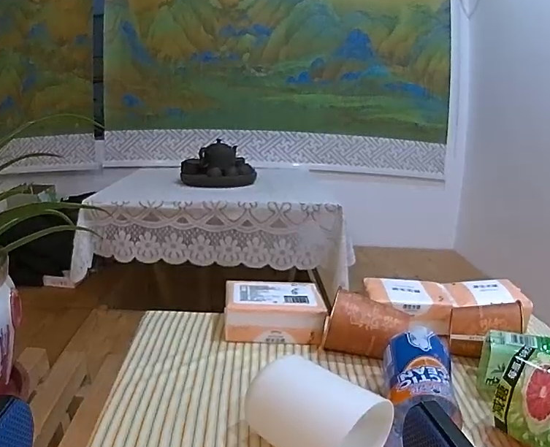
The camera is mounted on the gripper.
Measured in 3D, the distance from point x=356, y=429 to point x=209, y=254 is 3.0 ft.
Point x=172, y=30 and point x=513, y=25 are 4.3 ft apart.
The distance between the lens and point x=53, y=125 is 5.6 ft.
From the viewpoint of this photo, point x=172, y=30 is 5.5 ft away.
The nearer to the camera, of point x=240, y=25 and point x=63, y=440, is point x=63, y=440.
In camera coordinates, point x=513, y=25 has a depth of 4.6 ft.
